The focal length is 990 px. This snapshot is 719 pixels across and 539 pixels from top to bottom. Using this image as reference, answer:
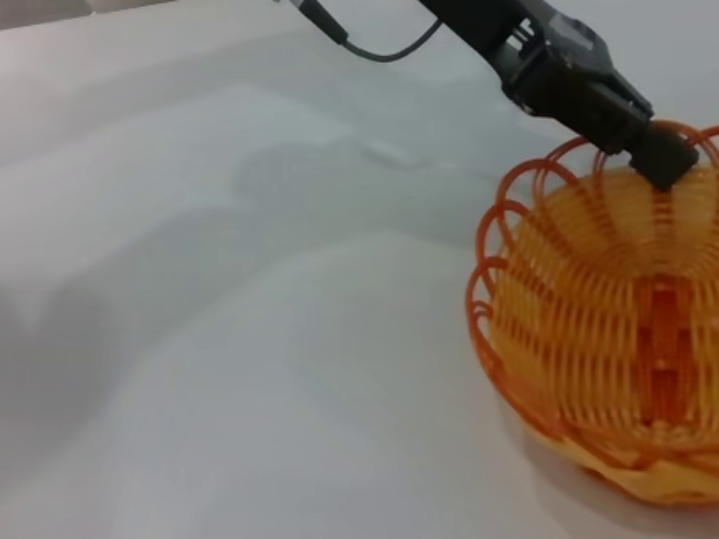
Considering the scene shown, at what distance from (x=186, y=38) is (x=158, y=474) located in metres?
0.389

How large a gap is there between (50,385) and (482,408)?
6.28 inches

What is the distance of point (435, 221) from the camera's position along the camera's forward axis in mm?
436

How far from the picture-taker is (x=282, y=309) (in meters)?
0.394

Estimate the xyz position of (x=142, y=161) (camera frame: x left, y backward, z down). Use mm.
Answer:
(112, -510, -56)

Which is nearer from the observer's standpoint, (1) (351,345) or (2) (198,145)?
(1) (351,345)

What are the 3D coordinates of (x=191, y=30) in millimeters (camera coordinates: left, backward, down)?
(112, -657, -160)

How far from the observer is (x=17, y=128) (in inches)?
21.94

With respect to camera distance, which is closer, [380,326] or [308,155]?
[380,326]

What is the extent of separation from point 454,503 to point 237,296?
138 millimetres

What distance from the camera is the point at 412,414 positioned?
33.9 centimetres

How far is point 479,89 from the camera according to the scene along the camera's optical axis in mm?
539

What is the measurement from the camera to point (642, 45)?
566mm

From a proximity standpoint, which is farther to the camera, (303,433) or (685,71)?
(685,71)

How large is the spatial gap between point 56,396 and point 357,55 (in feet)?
0.985

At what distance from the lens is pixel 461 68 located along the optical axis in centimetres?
56.3

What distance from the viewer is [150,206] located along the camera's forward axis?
1.544 feet

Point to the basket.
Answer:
(662, 331)
